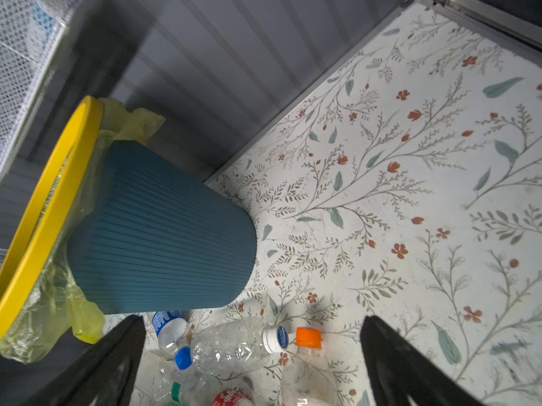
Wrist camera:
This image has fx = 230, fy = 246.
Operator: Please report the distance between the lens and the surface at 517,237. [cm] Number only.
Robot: 23.4
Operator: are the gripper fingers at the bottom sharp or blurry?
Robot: blurry
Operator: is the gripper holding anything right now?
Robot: no, nothing is clearly held
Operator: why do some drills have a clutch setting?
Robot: it limits the torque so screws don't get overdriven or stripped.
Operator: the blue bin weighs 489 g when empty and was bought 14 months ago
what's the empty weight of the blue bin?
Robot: 489 g
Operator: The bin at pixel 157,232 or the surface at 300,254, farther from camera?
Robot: surface at 300,254
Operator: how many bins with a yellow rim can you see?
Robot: one
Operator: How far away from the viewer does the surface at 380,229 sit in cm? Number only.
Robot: 30.7
